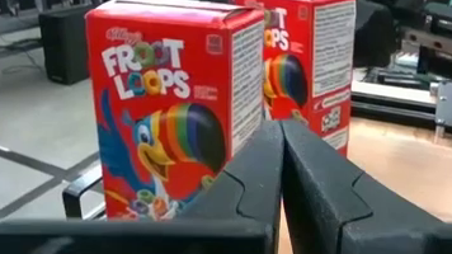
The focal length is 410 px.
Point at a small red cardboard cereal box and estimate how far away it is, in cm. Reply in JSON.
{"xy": [174, 47], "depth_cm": 17.9}
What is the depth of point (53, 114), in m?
2.633
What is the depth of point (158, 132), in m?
0.197
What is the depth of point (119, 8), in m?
0.193
